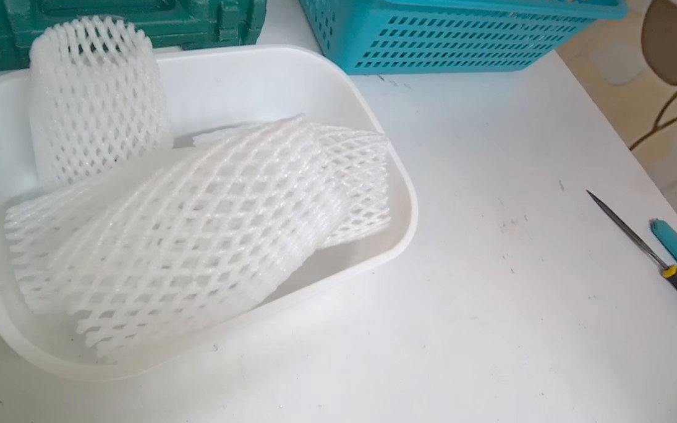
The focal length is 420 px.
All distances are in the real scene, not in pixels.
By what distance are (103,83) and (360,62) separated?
24.9 centimetres

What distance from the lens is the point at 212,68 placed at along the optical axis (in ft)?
0.928

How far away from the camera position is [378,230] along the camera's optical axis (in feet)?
0.895

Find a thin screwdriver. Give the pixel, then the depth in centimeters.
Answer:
(642, 243), 48.0 centimeters

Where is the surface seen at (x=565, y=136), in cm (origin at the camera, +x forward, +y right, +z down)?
(52.8, 26.7, -7.9)

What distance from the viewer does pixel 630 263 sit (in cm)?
46.0

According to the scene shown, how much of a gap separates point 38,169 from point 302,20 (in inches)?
11.52

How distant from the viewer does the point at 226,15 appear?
0.335 metres

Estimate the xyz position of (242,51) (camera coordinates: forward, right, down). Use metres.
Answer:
(0.288, -0.065, -0.099)

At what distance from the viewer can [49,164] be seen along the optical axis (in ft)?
0.714

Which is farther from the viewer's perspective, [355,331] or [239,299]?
[355,331]

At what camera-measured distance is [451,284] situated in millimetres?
347

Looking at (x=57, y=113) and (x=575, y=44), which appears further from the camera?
(x=575, y=44)

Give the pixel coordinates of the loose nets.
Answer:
(179,227)

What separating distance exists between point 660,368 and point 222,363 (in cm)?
41.2

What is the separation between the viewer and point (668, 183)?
609 mm

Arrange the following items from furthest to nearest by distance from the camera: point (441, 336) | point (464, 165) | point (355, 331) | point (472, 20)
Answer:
point (464, 165), point (472, 20), point (441, 336), point (355, 331)

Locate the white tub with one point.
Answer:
[342, 98]

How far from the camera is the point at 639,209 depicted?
51.6 cm

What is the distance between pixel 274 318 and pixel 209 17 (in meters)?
0.223
